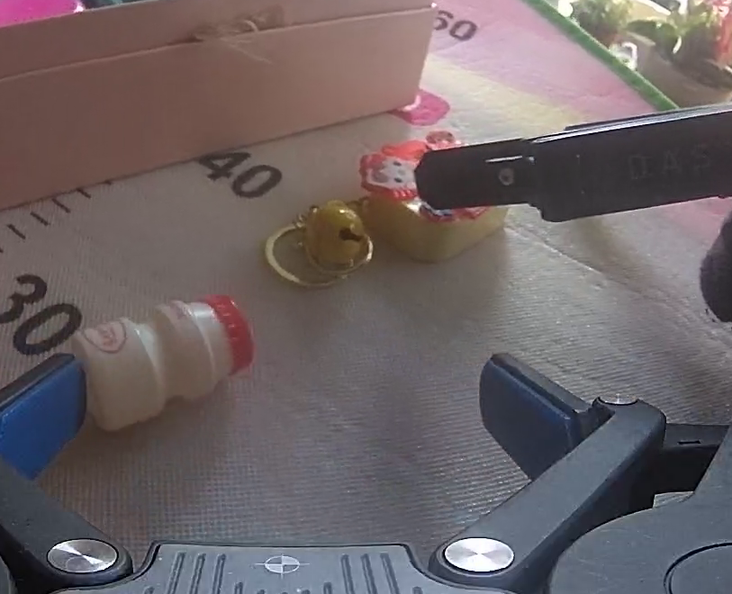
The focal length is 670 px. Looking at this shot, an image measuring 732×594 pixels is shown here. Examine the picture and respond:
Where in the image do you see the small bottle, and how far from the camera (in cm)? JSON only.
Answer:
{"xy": [170, 355], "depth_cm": 14.5}

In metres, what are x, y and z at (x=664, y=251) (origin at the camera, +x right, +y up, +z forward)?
(0.125, 0.015, 0.262)

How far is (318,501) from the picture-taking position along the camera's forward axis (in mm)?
163

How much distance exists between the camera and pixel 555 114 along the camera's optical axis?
0.328m

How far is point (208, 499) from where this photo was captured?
0.515ft

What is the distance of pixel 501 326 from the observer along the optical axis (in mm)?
218

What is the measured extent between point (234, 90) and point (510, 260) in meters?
0.119

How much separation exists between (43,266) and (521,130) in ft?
0.728

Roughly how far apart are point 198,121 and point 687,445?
200 mm

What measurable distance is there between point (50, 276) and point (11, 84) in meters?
0.062

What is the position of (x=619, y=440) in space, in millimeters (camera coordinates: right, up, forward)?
(37, -21, 91)

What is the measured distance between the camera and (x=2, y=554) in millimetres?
65

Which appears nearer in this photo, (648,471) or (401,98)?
(648,471)

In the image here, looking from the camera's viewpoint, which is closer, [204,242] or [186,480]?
[186,480]

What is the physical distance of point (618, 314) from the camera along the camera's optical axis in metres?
0.231

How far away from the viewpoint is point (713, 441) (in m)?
0.091

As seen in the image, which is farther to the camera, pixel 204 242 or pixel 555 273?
pixel 555 273

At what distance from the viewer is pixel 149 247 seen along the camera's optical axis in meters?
0.211

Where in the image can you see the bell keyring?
[323, 238]
